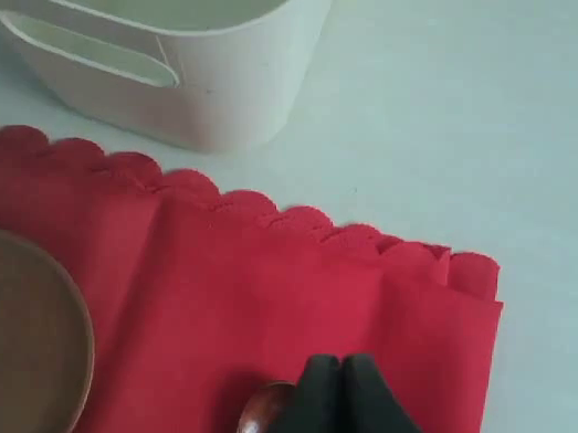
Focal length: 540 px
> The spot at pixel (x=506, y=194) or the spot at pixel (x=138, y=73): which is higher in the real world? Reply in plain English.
It's the spot at pixel (x=138, y=73).
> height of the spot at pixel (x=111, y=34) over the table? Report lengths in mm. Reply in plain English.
Its height is 131 millimetres.
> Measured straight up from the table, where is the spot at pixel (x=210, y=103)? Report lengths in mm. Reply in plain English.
It's 78 millimetres up.
